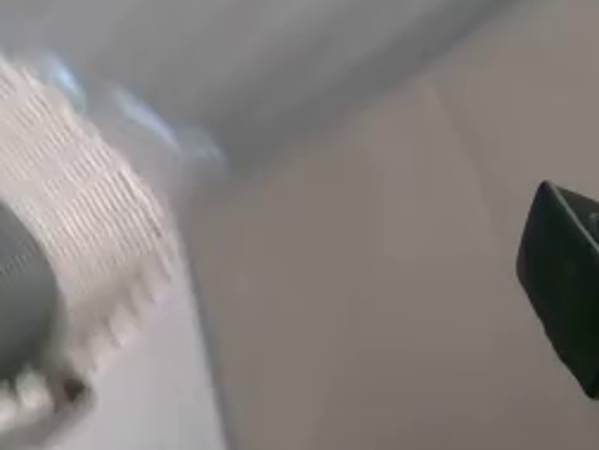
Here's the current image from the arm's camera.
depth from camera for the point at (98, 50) The camera is 136 centimeters from the point at (98, 50).
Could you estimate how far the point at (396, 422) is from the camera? The camera is 120 centimeters from the point at (396, 422).
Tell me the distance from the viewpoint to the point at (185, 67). 144 centimeters, roughly.
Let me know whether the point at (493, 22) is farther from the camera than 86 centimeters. yes
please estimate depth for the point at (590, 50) The depth is 119 centimeters.
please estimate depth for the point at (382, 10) It's 140 centimeters away.
